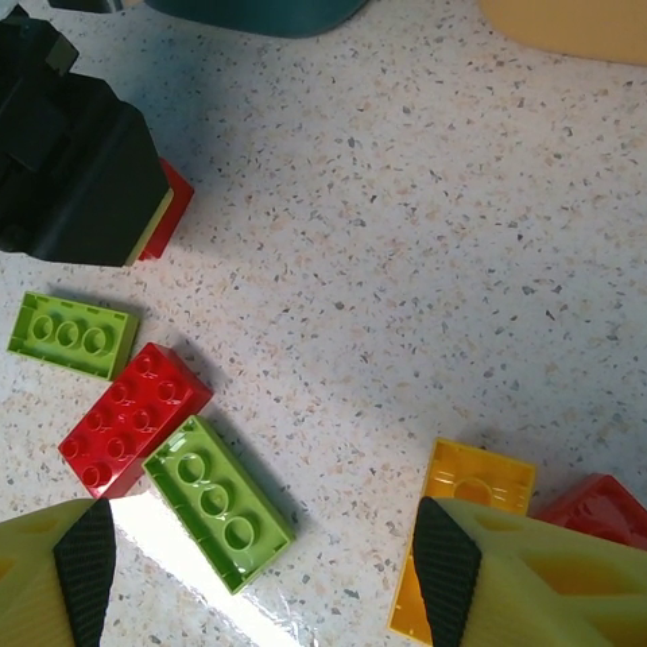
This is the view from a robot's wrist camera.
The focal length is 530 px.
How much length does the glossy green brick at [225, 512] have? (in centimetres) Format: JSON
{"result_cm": 6.3}
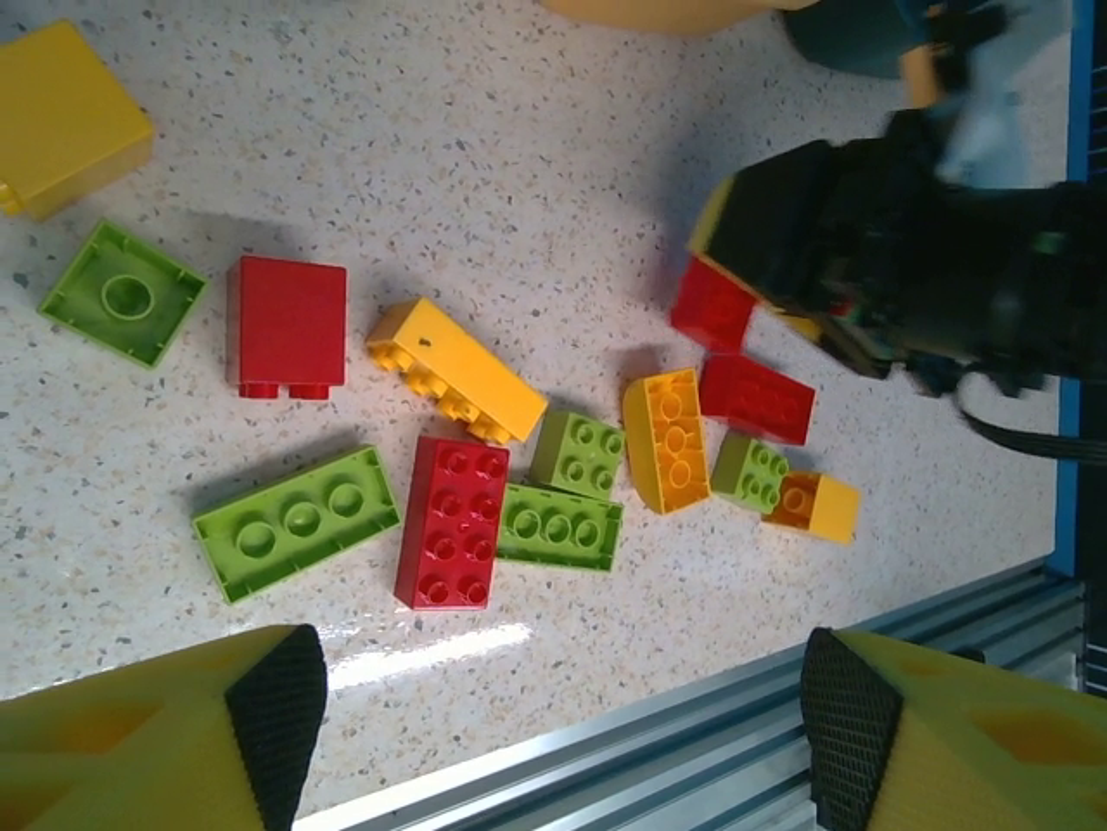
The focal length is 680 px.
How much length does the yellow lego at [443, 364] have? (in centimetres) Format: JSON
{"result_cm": 6.8}
